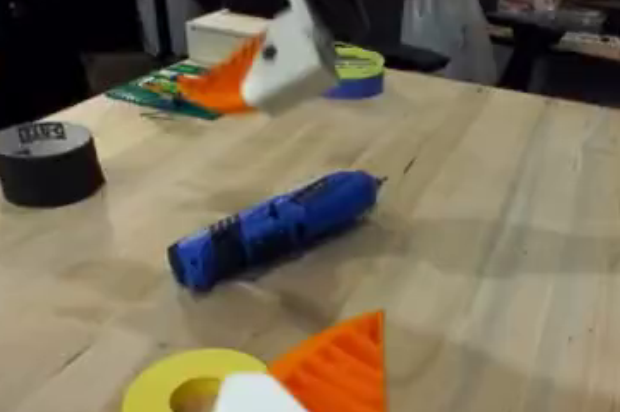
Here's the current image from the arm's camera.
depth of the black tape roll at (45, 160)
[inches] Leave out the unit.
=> 21.2
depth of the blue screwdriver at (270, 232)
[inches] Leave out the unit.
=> 19.6
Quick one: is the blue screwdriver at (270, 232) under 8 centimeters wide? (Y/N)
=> Y
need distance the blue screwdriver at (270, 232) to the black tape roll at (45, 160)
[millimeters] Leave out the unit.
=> 217
